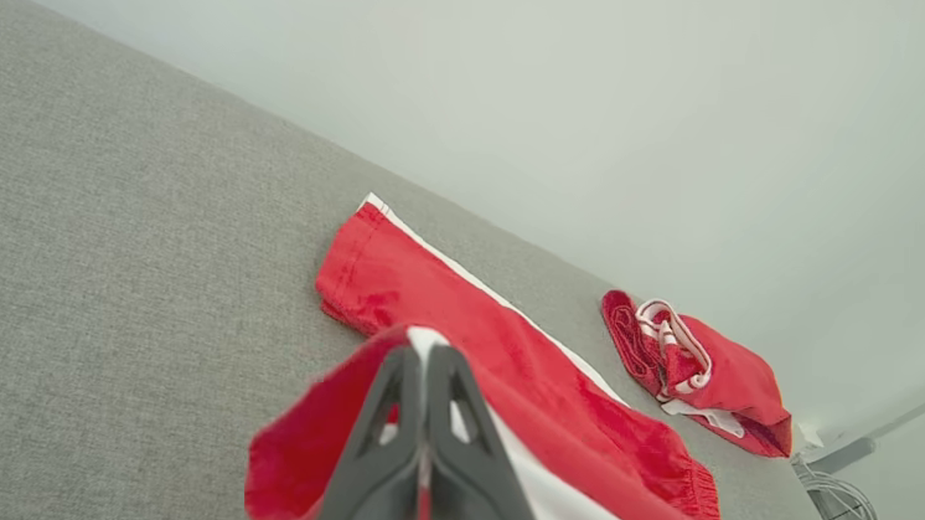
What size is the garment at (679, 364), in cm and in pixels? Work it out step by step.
Actual span: about 19.3 cm
Edge pixels: (606, 325), (790, 423)
Span in pixels = sqrt((790 - 606)^2 + (423 - 325)^2) = 208 px
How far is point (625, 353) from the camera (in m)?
0.519
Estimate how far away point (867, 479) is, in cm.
132.2
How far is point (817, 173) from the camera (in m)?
0.767
